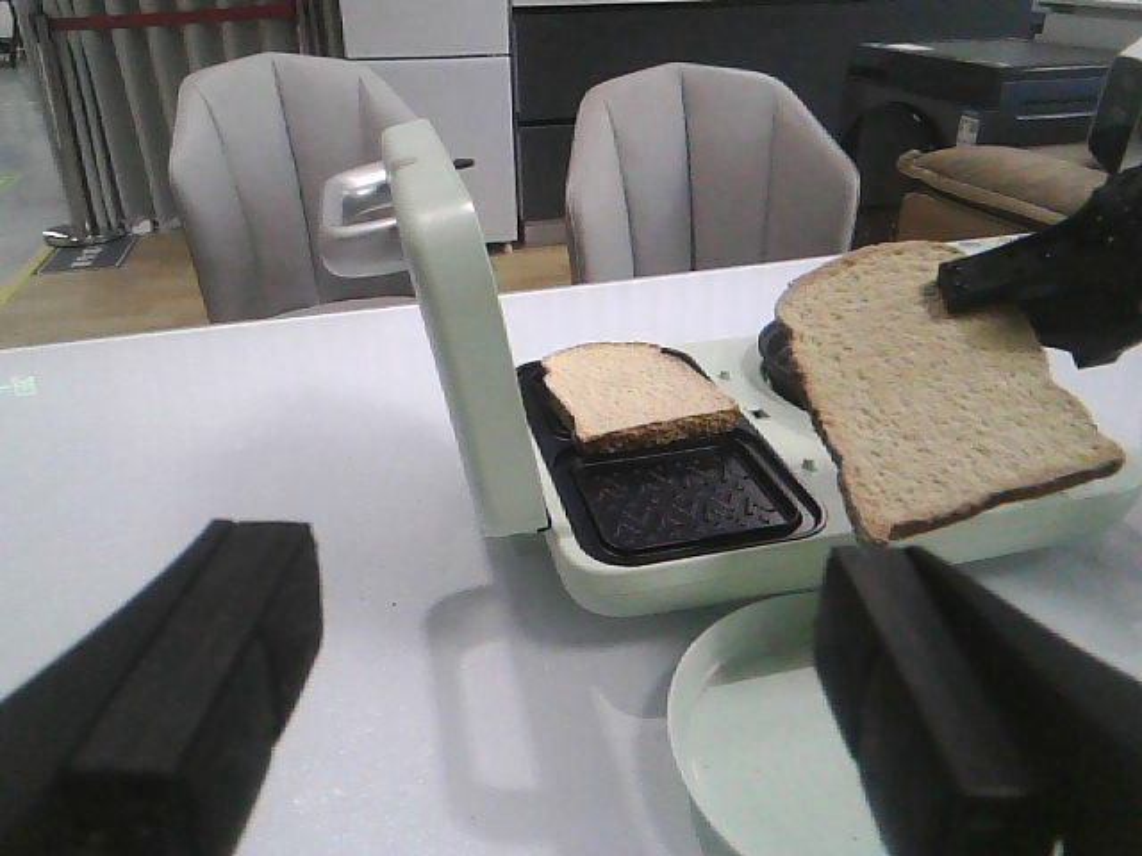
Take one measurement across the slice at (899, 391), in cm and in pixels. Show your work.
Actual size ≈ 10.1 cm
Edge pixels: (815, 422), (1037, 342)
Size in pixels = √((1037 − 815)² + (422 − 342)²) = 236 px
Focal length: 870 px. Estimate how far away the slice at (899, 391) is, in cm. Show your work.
Depth = focal length × actual size ÷ size in pixels = 870 × 10.1 ÷ 236 = 37.2 cm
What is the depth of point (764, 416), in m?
0.56
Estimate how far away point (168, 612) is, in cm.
8.3
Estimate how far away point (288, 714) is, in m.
0.09
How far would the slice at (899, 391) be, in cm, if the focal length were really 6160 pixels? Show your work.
Depth = focal length × actual size ÷ size in pixels = 6160 × 10.1 ÷ 236 = 263.6 cm
